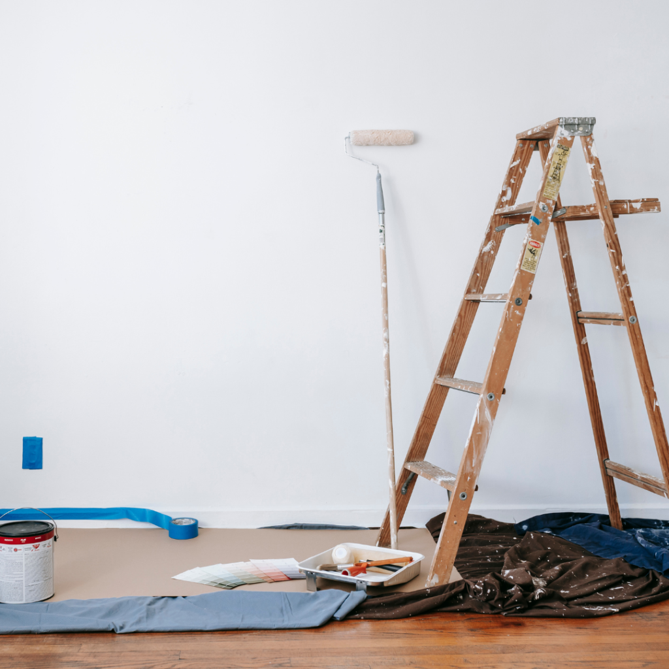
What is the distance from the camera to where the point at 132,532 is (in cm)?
224

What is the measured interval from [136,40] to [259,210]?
809 mm

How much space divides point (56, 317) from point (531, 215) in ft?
5.93

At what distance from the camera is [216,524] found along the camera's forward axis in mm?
2318

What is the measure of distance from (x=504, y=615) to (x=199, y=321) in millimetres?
1486

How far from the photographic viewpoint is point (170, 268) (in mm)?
2299

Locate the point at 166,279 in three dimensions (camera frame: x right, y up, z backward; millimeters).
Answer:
(-666, 217, -2299)

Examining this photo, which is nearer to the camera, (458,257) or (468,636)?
(468,636)

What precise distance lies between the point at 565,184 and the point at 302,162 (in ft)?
3.44

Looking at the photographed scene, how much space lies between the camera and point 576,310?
2189 millimetres

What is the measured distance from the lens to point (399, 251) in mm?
2322

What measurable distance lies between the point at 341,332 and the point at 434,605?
1078mm

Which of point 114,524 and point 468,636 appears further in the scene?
point 114,524

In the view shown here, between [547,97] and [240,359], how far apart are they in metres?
1.61

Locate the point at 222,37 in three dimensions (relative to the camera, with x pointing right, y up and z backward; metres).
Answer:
(-0.44, 1.16, -2.25)

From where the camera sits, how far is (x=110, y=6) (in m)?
2.25

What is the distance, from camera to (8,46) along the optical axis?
2238mm

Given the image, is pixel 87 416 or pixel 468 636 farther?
pixel 87 416

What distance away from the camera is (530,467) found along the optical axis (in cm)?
238

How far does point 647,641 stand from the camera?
147 cm

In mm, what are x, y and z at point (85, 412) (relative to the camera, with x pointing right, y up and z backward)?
(-993, -312, -2311)
